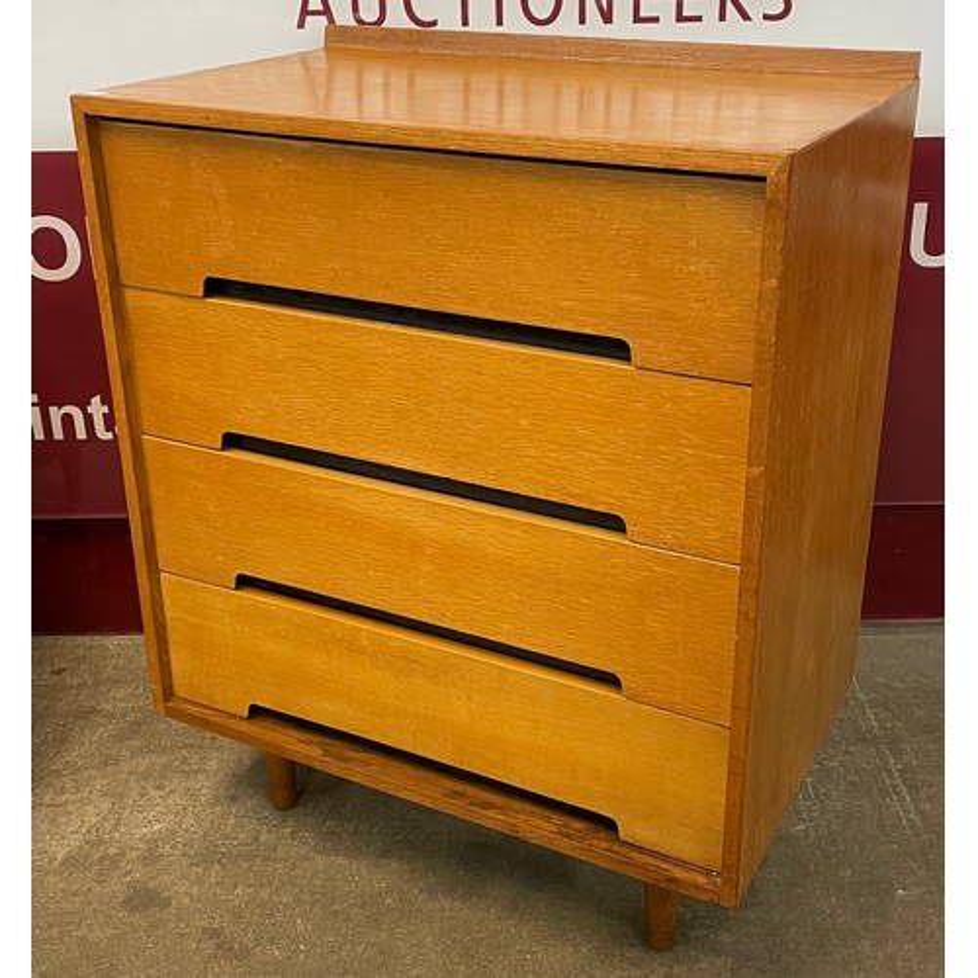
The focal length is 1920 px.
Q: Quick question, how long is the bottom drawer @ 456,709, in cm?
A: 64
Q: What size is the drawer @ 452,233 along its longest edge, in cm?
A: 65
Q: Any idea how wide the chest of drawers @ 511,419 is, in cm?
A: 90
Q: How far into the scene is the drawer @ 452,233, counting from the camera, in cm?
A: 191
Q: Ignore everything else; how wide is the tapered wooden leg @ 660,916, in cm?
A: 3
